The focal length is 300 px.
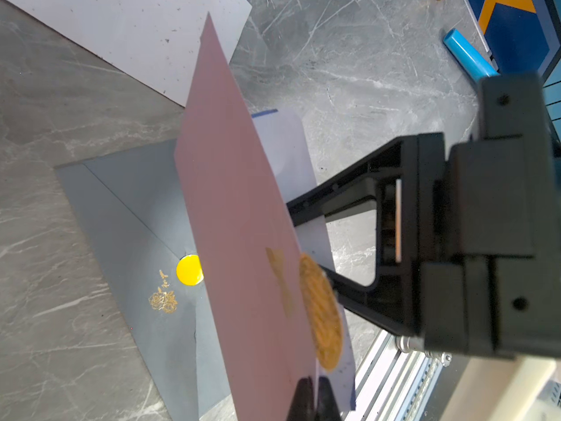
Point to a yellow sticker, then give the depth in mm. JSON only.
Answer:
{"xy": [186, 270], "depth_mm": 271}

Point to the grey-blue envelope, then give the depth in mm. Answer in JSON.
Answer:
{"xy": [131, 212], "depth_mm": 257}

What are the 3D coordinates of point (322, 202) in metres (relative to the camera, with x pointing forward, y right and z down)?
(0.122, 0.018, -0.003)

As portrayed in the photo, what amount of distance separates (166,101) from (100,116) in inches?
2.01

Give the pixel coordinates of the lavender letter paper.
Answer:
[284,151]

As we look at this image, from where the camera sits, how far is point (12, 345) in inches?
8.81

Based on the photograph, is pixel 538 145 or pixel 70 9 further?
pixel 70 9

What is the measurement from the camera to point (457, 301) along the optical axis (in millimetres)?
65

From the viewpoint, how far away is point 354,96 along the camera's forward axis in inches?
14.27

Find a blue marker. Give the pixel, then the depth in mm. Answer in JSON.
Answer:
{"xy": [468, 57], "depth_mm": 433}

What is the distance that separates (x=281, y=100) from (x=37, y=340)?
0.906 ft

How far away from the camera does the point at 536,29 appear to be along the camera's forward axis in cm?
49.0

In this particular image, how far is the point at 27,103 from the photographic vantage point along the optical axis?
0.784ft

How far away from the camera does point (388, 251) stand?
0.328 ft

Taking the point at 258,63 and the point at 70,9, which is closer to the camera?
the point at 70,9

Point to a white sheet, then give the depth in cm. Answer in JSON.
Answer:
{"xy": [106, 13], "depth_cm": 26.3}

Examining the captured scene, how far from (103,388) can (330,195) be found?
238 millimetres

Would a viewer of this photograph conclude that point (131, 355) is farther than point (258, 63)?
No

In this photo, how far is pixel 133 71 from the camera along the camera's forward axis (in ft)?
0.878

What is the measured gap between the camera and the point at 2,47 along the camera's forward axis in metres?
0.236

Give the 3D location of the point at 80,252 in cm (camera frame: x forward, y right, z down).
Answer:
(24.3, -14.7, 3.0)

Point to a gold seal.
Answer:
(321, 314)

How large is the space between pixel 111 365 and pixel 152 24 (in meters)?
0.264
